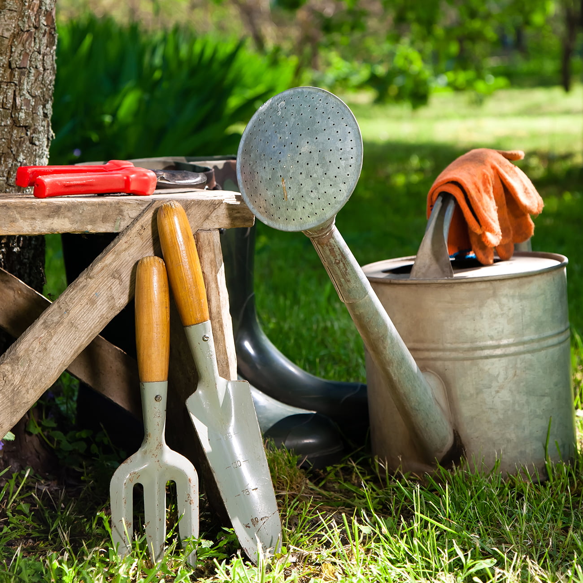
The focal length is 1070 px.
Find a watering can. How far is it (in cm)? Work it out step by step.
Position in the image: (423, 311)
Edges: (257, 110), (551, 457)
Size in pixels = sqrt((551 - 257)^2 + (457 - 110)^2) = 455 px
Real size: about 44.4 cm
Depth = focal length * real size / size in pixels = 1070 * 44.4 / 455 = 104.4 cm
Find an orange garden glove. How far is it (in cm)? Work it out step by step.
Position in the image: (488, 203)
Edges: (476, 149), (502, 258)
Size in pixels = sqrt((502 - 476)^2 + (258 - 149)^2) = 112 px
Real size: about 11.5 cm
Depth = focal length * real size / size in pixels = 1070 * 11.5 / 112 = 109.9 cm
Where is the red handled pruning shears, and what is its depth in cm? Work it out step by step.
Position in the image: (104, 179)
Edges: (16, 179), (205, 179)
Size in pixels = 205 - 16 = 189 px
Real size: about 16.7 cm
Depth = focal length * real size / size in pixels = 1070 * 16.7 / 189 = 94.5 cm
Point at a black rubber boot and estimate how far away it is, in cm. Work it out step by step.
Position in the image: (272, 359)
Edges: (221, 237), (356, 443)
Size in pixels = sqrt((356 - 221)^2 + (443 - 237)^2) = 246 px
Real size: about 27.7 cm
Depth = focal length * real size / size in pixels = 1070 * 27.7 / 246 = 120.5 cm
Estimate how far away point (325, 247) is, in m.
0.92
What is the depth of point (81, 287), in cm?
89.3
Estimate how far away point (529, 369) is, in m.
1.05
